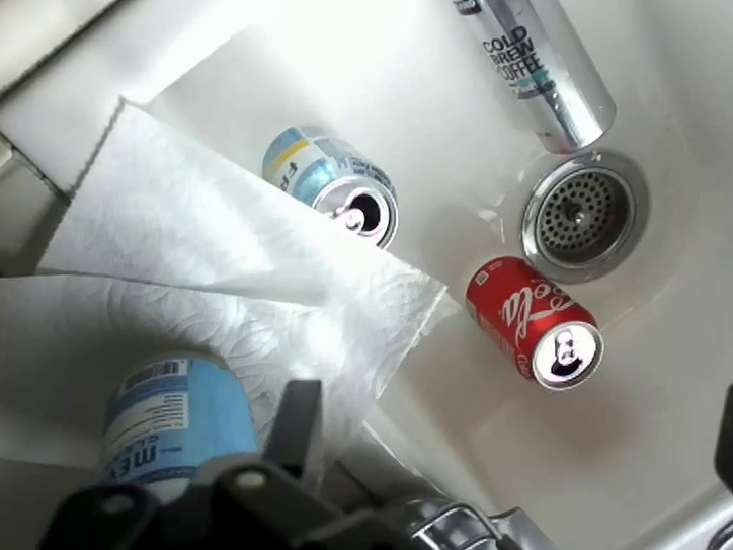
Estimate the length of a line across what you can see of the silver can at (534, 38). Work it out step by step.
Actual size ≈ 5.7 cm
Endpoints: (494, 65), (567, 18)
Size in pixels = √((567 - 494)² + (65 - 18)²) = 87 px
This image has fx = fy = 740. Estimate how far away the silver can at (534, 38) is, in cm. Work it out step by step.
Distance = focal length × actual size / size in pixels = 740 × 5.7 / 87 = 48.5 cm
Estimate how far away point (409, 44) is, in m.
0.513
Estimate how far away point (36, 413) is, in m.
0.351
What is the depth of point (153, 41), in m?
0.312
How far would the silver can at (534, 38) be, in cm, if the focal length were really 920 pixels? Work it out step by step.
Distance = focal length × actual size / size in pixels = 920 × 5.7 / 87 = 60.3 cm
